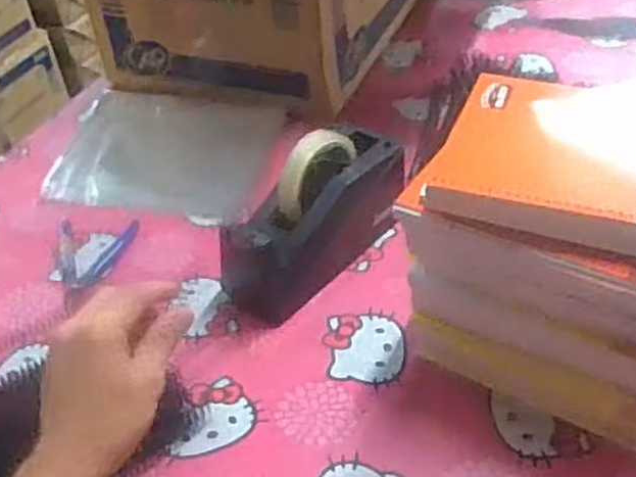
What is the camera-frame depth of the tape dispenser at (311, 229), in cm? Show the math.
Edges: (388, 139), (237, 312)
True span across the view ≈ 22.1 cm
Apparent span = sqrt((388 - 237)^2 + (312 - 139)^2) = 230 px
Focal length ≈ 770 px
Depth = focal length * true span / apparent span = 770 * 22.1 / 230 = 74.0 cm
